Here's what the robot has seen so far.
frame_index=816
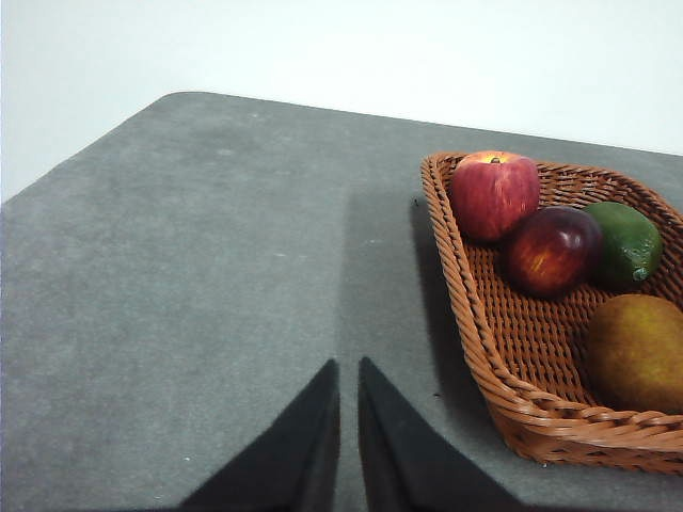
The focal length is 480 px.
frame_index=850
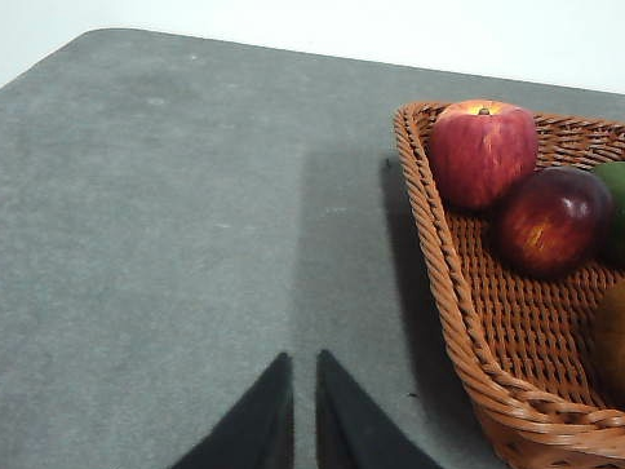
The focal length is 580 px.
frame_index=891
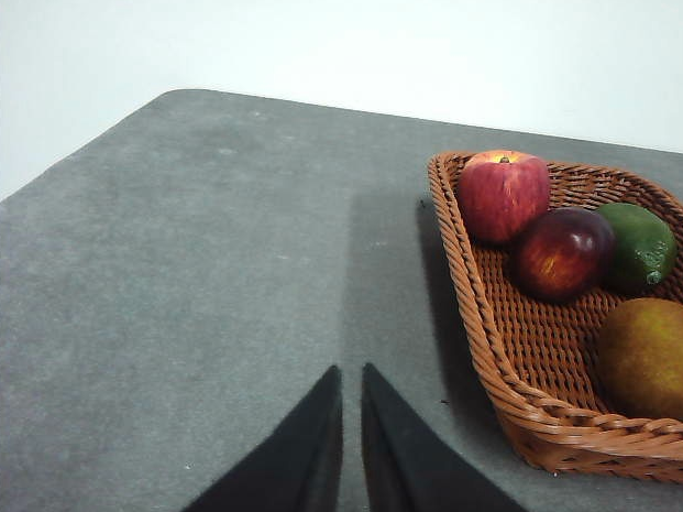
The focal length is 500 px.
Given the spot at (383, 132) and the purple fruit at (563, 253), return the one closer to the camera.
the purple fruit at (563, 253)
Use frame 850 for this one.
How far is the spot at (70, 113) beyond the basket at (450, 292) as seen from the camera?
24.2 centimetres
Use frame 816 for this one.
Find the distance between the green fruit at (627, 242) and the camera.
33.7 centimetres
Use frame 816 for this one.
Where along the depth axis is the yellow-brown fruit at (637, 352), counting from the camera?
24.6 centimetres
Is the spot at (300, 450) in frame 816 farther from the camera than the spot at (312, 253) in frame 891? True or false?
false
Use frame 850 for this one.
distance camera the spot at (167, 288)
31.4 centimetres
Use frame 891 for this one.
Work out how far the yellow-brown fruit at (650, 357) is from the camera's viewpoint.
24.3 centimetres
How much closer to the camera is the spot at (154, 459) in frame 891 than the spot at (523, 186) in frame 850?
11.4 centimetres
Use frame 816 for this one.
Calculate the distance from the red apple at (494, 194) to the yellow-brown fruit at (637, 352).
15.3 centimetres
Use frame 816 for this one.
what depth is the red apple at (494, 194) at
36.1 centimetres
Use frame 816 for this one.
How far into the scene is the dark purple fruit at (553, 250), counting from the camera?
31.7 centimetres
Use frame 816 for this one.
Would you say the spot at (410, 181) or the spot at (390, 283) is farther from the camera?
the spot at (410, 181)
